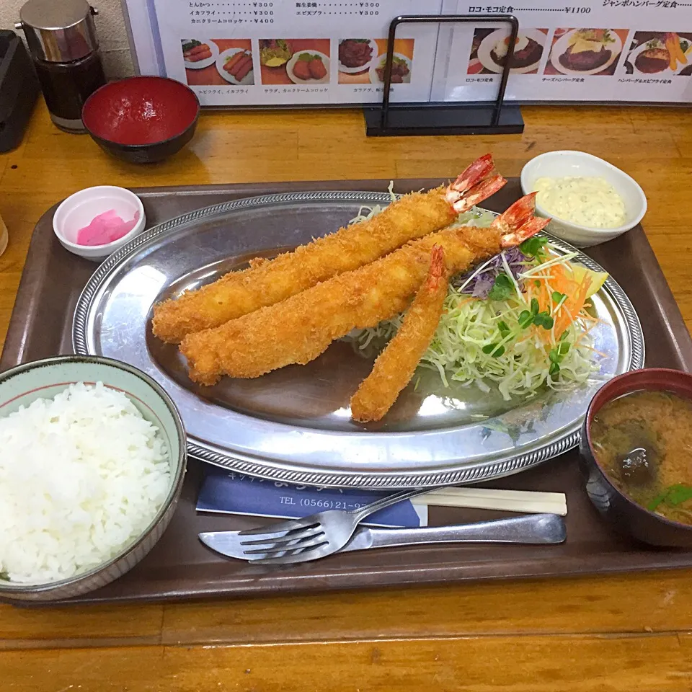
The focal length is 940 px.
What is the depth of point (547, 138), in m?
0.783
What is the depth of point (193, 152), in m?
0.756
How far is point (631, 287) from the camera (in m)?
0.657
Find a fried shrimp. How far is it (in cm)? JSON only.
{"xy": [344, 300], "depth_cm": 60.3}
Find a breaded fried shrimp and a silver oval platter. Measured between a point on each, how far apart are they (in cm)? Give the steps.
Breaded fried shrimp: pixel (325, 255), depth ≈ 63.3 cm
Silver oval platter: pixel (324, 386), depth ≈ 60.4 cm
Offset in the image plane ≈ 8.7 cm
Depth offset = 63.3 − 60.4 = 2.9 cm
Straight-line distance = √(offset in the image plane² + depth offset²) = √(8.7² + 2.9²) = 9.2 cm
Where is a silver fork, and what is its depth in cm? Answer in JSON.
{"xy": [312, 533], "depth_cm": 53.1}
